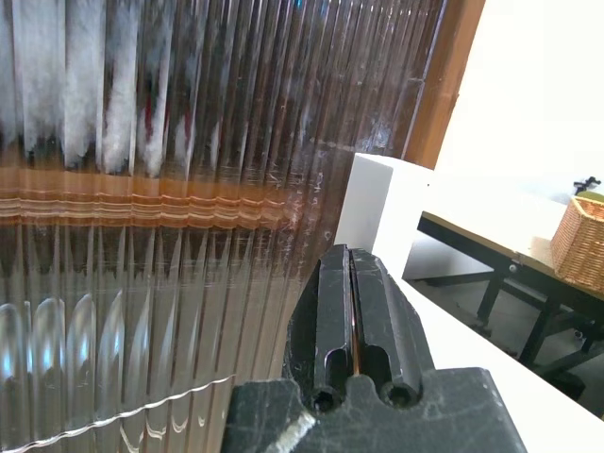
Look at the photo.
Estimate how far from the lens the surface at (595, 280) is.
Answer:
0.663 m
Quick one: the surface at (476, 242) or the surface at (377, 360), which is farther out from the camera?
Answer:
the surface at (476, 242)
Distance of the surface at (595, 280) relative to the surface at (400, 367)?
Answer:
0.801 m
